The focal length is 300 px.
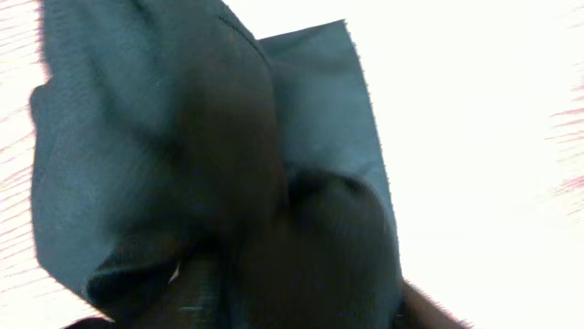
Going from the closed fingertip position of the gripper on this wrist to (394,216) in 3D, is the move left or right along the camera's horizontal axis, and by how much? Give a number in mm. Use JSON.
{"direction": "right", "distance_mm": 79}

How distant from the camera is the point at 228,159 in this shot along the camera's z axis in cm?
16.1

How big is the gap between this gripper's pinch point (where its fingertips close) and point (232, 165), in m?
0.080

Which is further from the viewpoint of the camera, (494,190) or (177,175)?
(494,190)

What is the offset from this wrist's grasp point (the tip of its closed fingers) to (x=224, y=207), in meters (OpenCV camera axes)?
(-0.036, -0.011, 0.061)

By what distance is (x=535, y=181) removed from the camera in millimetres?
236

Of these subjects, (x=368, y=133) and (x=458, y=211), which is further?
(x=458, y=211)

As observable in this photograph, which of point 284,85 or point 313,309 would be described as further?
point 284,85

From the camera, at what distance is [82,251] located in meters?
0.164

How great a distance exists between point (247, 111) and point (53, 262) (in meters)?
0.146

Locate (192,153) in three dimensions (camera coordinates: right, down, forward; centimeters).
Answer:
(-5.5, -0.7, 16.1)

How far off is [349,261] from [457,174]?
0.183 metres

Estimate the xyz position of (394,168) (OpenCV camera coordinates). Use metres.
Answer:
(0.076, 0.003, 0.222)

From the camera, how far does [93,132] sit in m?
0.165

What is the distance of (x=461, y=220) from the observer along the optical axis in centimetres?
23.8

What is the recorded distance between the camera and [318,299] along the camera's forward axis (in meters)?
0.073

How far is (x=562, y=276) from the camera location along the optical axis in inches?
10.27

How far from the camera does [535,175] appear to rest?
23.5cm

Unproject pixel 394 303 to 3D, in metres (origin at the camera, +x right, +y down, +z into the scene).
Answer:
(0.022, 0.031, 0.065)

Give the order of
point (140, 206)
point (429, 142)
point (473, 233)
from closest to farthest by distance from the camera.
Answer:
point (140, 206), point (429, 142), point (473, 233)

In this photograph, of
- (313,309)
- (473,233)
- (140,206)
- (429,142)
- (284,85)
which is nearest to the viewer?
(313,309)

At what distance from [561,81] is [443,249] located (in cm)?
15.4

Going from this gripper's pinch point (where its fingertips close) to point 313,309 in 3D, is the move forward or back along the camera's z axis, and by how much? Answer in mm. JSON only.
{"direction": "back", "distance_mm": 25}

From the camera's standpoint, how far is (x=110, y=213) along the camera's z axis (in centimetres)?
15.6

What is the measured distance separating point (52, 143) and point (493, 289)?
350 mm

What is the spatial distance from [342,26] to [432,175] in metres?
0.128
